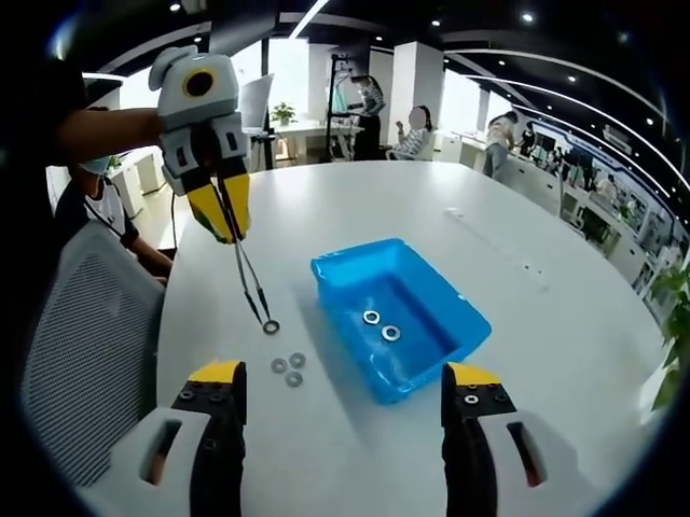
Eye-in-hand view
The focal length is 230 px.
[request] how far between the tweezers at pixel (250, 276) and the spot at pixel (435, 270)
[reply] 24 cm
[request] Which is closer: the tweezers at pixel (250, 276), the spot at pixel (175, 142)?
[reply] the spot at pixel (175, 142)
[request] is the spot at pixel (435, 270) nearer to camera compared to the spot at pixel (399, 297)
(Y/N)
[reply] Y
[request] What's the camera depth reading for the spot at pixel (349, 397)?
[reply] 18 cm
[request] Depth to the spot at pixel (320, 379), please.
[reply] 19 cm
